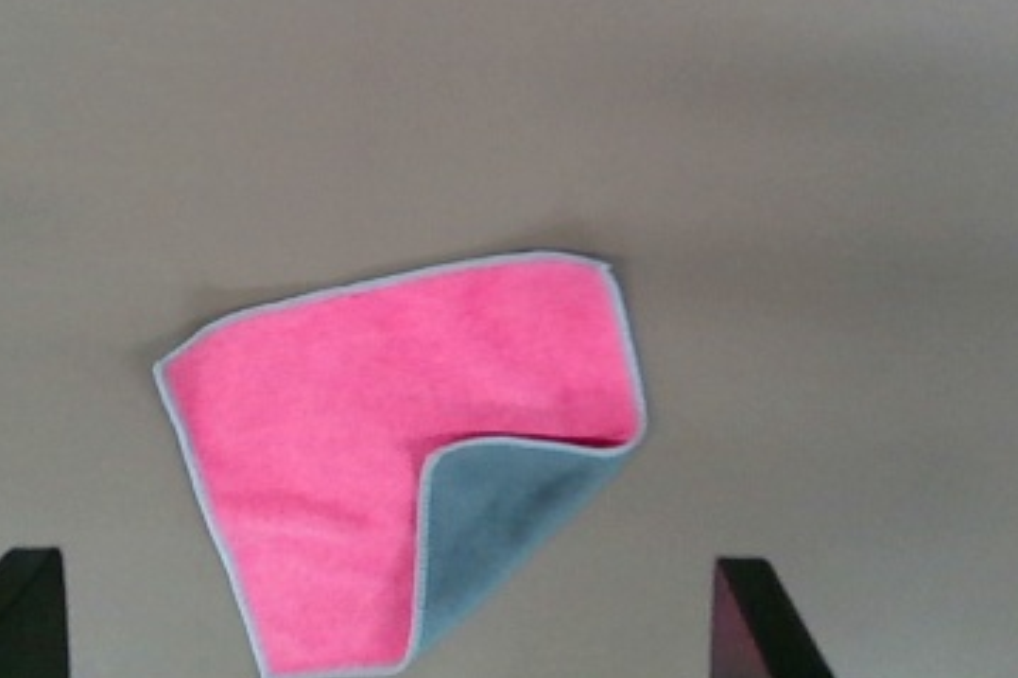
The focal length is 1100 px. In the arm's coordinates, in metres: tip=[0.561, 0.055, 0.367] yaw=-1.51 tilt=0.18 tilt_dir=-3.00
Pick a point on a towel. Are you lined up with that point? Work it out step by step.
Towel: pixel (392, 435)
Going straight down, the gripper lands at: (428, 74)
Offset right in the picture: about -0.023 m
Offset up in the picture: about -0.193 m
Picture right, in the arm's axes = (cos(yaw), sin(yaw)) = (cos(-1.51), sin(-1.51)) = (0.061, -0.998)
Picture up, in the arm's axes = (-sin(yaw), cos(yaw)) = (0.998, 0.061)
Move = offset right * picture right + offset up * picture up = -0.023 * (0.061, -0.998) + (-0.193) * (0.998, 0.061) = (-0.194, 0.011) m
New position = tip + move = (0.561, 0.055) + (-0.194, 0.011) = (0.367, 0.066) m
Length of the move = sqrt((-0.194)^2 + 0.011^2) = 0.194 m
Lined up (within 0.02 m)? 0.194 >= 0.02, so no
